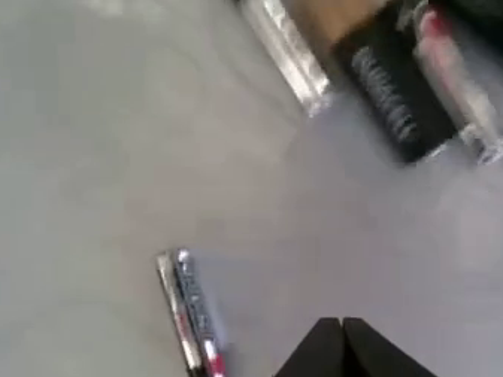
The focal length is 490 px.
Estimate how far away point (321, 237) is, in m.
0.127
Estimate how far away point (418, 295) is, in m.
0.126
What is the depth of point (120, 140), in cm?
13.0
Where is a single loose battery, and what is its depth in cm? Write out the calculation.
Pixel: (194, 324)
Opposite edges: (176, 331), (215, 320)
Apparent span = √((215 - 176)² + (331 - 320)²) = 41 px
Actual span ≈ 1.2 cm
Depth = focal length · actual span / apparent span = 490 · 1.2 / 41 = 14.3 cm
